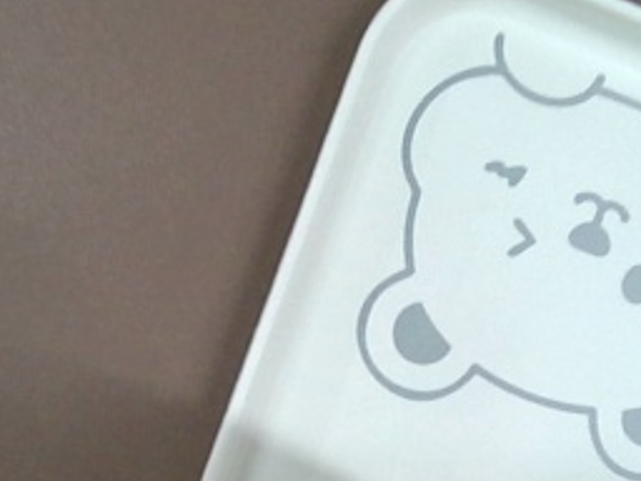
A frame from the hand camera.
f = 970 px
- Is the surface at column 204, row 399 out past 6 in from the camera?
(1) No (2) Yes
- (2) Yes
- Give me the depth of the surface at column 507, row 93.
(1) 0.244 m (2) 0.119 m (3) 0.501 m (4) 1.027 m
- (1) 0.244 m
